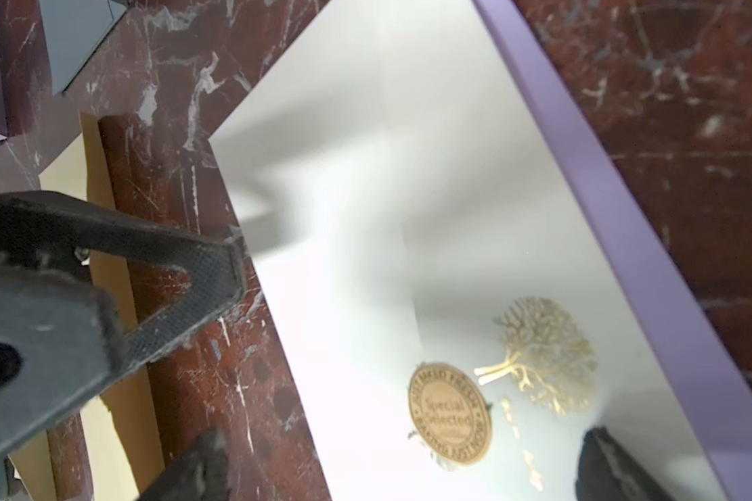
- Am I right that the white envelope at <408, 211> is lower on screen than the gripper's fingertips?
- No.
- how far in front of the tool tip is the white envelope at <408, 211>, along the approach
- About 4.4 cm.
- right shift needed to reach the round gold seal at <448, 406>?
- Yes.
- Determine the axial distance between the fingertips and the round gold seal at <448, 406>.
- About 2.1 cm.
